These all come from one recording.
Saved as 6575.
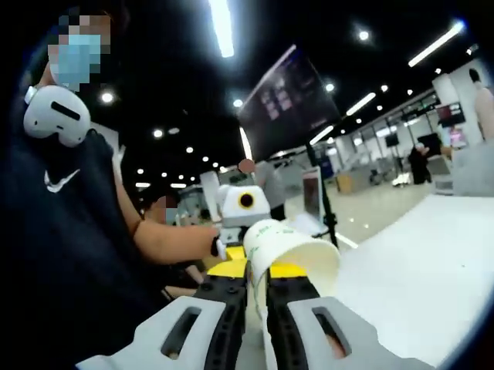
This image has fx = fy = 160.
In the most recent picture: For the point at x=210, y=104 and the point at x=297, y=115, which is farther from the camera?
the point at x=210, y=104
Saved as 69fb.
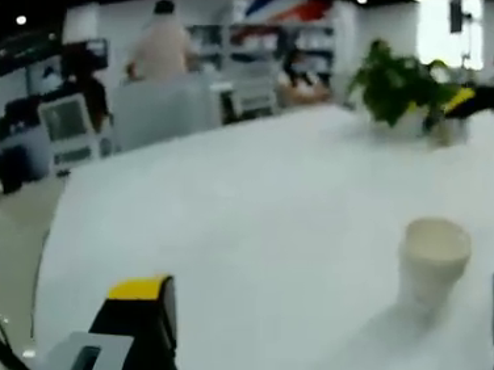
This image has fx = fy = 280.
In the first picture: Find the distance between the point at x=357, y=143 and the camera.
roughly 4.75 m
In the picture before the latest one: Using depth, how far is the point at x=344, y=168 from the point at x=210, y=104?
roughly 4.77 m
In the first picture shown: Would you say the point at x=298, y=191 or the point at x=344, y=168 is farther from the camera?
the point at x=298, y=191
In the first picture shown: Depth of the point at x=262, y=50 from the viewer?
roughly 1.61 m
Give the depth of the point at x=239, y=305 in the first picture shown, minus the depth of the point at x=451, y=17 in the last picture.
-1.45 m
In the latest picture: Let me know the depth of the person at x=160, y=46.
roughly 2.12 m
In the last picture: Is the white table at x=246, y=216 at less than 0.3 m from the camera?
no
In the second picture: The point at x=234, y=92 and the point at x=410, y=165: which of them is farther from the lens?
the point at x=234, y=92
